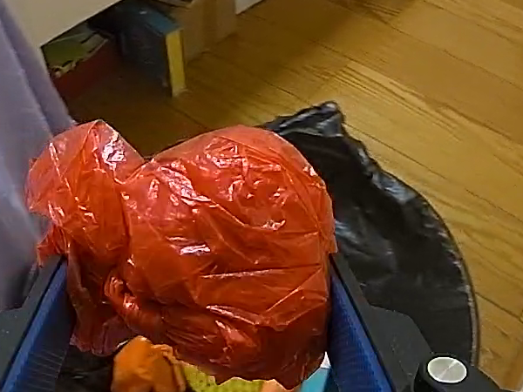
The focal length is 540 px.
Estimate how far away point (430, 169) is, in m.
0.939
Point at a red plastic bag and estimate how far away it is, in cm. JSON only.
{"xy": [198, 249], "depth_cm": 9.3}
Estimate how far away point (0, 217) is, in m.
0.294
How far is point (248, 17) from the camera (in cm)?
130.8
